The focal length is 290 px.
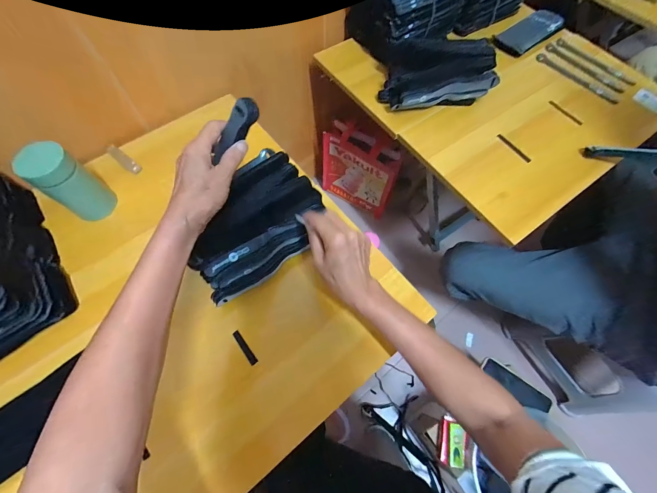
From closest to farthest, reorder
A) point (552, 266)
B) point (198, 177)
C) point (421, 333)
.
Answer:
point (198, 177)
point (421, 333)
point (552, 266)

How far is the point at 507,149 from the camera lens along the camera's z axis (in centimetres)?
57.4

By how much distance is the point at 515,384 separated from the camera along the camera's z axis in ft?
2.217

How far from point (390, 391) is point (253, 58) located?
0.922m

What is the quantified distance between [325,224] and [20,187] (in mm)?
523

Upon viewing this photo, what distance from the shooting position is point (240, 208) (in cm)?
42.3

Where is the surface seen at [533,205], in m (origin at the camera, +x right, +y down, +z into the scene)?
(0.401, -0.081, 0.567)

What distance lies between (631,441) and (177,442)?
3.492ft

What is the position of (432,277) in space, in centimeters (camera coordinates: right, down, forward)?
(37.2, 11.0, 103.6)

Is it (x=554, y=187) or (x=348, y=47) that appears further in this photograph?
(x=348, y=47)

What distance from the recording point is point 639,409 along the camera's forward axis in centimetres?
66.4

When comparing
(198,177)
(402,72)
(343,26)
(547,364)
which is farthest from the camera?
(547,364)

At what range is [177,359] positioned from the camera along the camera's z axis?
0.397 metres

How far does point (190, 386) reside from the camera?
39.2 cm

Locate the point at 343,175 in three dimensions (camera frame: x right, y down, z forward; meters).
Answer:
(0.052, -0.248, 1.014)

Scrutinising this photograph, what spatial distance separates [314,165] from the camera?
3.490 feet

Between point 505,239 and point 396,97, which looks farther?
point 396,97

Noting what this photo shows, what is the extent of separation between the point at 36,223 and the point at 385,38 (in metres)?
0.724

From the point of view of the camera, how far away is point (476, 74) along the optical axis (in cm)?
57.8

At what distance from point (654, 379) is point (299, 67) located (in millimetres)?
1016

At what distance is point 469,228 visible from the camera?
867mm

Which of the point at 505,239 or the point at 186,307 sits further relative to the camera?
the point at 505,239

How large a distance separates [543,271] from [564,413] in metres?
0.527
